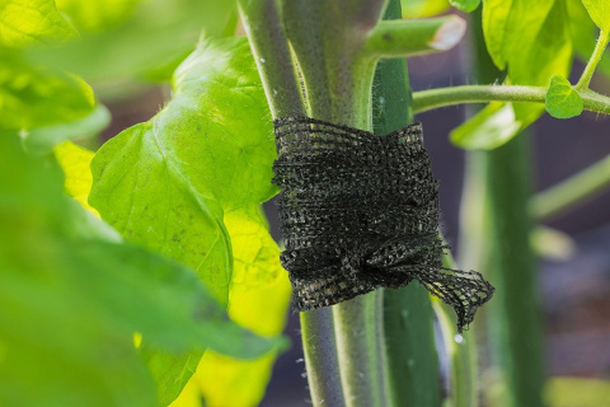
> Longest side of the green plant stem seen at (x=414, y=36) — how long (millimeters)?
about 25 millimeters
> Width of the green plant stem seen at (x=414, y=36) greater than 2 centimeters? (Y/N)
N
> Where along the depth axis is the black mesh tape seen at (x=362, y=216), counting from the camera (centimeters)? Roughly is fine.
about 33 centimeters
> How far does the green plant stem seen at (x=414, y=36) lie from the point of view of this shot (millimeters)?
about 286 millimeters
